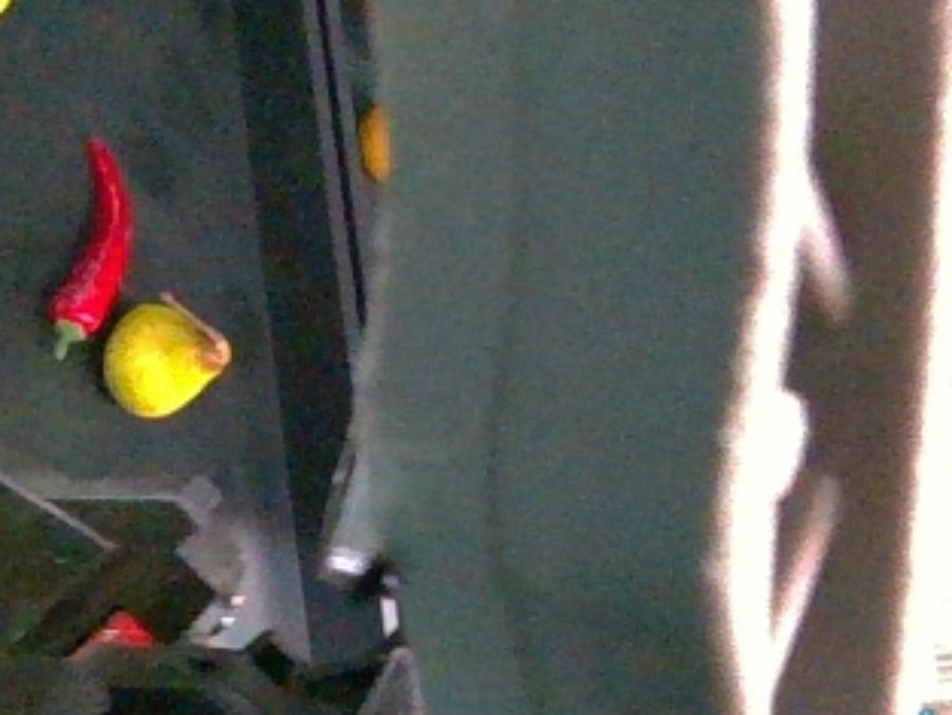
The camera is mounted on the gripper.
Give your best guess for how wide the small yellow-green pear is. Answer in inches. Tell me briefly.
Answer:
I'd estimate 2.9 inches.
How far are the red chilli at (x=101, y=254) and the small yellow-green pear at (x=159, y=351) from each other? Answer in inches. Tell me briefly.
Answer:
Roughly 2.7 inches in a straight line.
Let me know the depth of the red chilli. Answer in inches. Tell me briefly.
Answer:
Somewhere near 29.3 inches.
